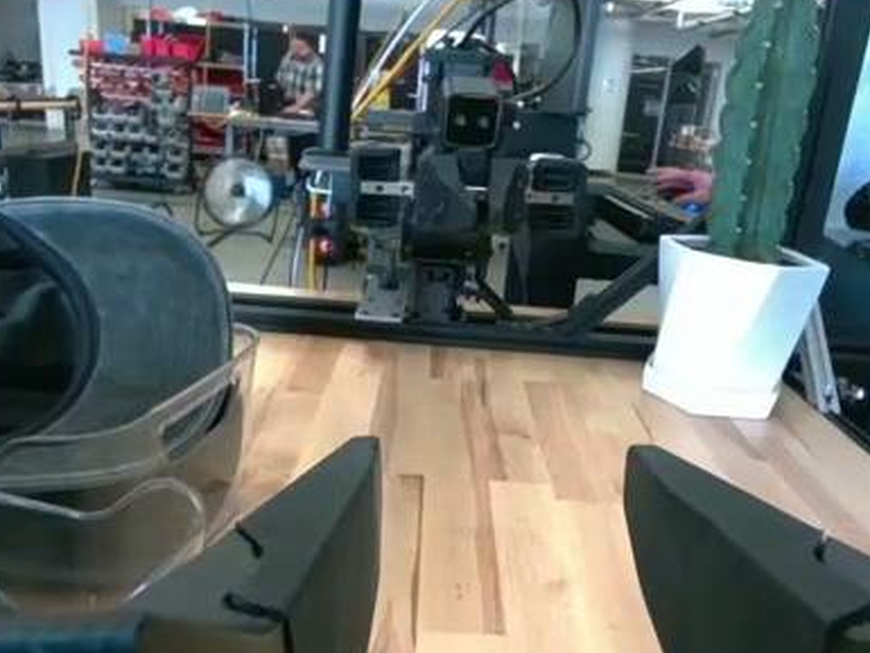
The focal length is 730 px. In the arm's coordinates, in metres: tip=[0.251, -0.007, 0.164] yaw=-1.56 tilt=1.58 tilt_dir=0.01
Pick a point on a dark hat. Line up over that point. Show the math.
Dark hat: at (12, 351)
Spot straight below the gripper: below the picture
Gap right in the picture: about -0.211 m
Gap up in the picture: about 0.226 m
Picture right, in the arm's axes = (cos(yaw), sin(yaw)) = (cos(-1.56), sin(-1.56)) = (0.011, -1.000)
Picture up, in the arm's axes = (-sin(yaw), cos(yaw)) = (1.000, 0.011)
Move = gap right * picture right + gap up * picture up = -0.211 * (0.011, -1.000) + 0.226 * (1.000, 0.011) = (0.224, 0.213) m
Target = tip + move = (0.251, -0.007) + (0.224, 0.213) = (0.475, 0.206) m
Length of the move = sqrt(0.224^2 + 0.213^2) = 0.309 m
Already lined up (within 0.02 m)? 0.309 >= 0.02, so no
